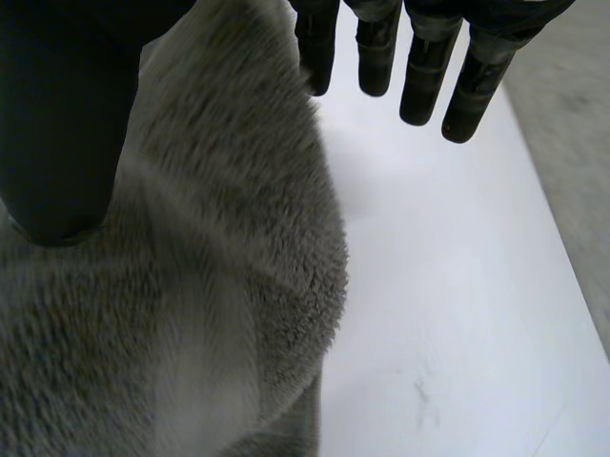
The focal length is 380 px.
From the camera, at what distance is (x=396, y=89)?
1.155ft

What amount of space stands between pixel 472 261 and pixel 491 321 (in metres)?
0.057

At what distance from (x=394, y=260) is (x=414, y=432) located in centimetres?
11.9

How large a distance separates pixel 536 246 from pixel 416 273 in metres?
0.254

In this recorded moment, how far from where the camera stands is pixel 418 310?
0.945 ft

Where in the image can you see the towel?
(192, 287)

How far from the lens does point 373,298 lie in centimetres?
26.3

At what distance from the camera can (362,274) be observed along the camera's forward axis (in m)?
0.263

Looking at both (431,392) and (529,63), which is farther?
(529,63)

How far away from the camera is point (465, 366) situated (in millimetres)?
304

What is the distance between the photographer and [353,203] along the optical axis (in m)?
0.277

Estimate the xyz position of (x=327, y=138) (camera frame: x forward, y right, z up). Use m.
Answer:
(0.278, 0.019, 0.064)

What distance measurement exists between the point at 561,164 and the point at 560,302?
18.7 cm

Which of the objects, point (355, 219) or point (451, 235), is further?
point (451, 235)

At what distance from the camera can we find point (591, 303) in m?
0.510

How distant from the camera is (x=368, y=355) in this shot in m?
0.247

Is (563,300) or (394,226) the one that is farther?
(563,300)

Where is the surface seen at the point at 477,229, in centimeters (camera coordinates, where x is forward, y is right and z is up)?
(37.7, 17.8, -0.5)
